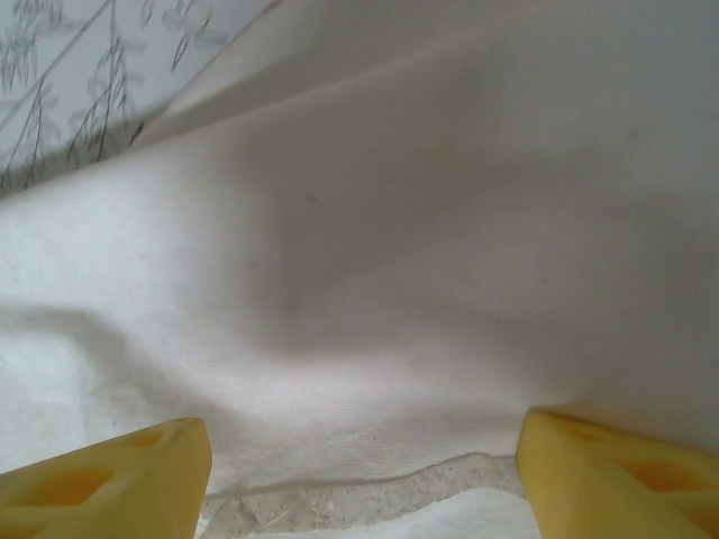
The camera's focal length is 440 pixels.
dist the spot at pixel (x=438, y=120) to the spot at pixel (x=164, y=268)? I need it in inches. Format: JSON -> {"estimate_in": 3.3}
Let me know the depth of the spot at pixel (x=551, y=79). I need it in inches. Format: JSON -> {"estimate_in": 3.2}
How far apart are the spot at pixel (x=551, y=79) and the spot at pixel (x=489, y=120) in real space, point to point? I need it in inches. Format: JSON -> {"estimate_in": 0.5}
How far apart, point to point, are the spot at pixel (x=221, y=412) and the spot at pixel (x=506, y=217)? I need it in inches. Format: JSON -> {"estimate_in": 3.6}
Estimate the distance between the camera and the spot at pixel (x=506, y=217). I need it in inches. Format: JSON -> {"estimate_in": 3.4}
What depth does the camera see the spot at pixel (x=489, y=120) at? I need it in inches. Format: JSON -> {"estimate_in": 3.4}
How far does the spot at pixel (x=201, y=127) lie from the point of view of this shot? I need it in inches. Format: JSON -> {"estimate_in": 4.5}
